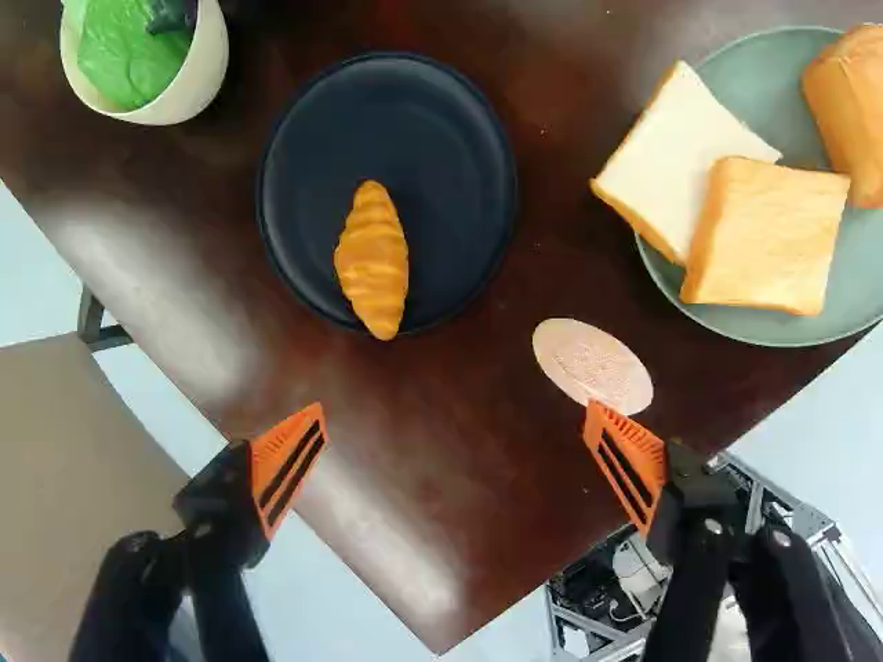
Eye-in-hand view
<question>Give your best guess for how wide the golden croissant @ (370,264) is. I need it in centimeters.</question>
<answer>6.5 centimeters</answer>
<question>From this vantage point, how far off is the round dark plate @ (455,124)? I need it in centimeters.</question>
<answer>30.5 centimeters</answer>
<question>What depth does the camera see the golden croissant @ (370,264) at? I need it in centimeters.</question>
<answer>28.6 centimeters</answer>
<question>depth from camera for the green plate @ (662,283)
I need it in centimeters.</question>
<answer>28.6 centimeters</answer>
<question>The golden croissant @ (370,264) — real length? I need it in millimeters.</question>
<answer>140 millimeters</answer>
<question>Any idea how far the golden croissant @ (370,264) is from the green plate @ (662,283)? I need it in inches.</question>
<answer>10.1 inches</answer>
